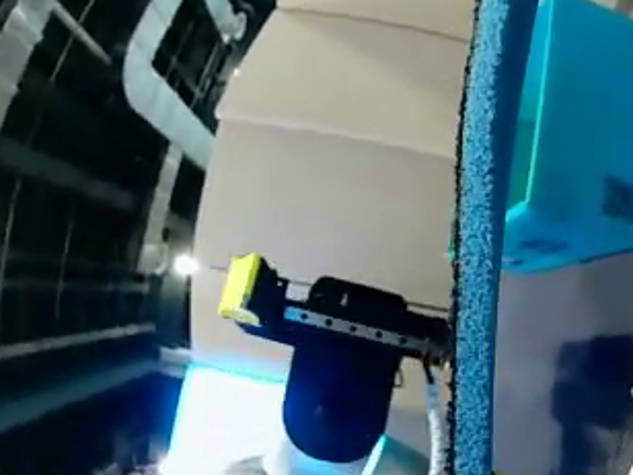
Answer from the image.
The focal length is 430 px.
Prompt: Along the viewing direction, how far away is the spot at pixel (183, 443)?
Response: about 69.5 inches

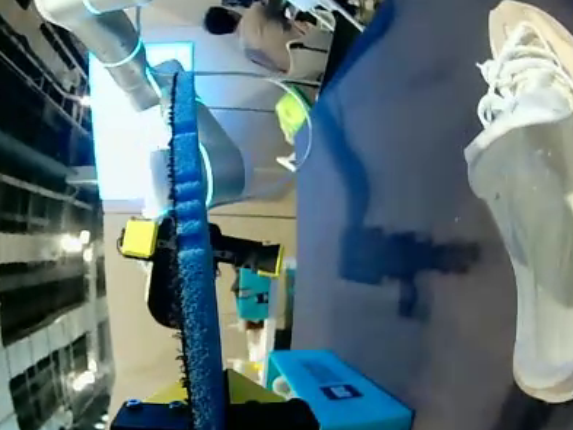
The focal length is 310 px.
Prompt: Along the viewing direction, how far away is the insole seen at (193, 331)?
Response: about 2.5 inches

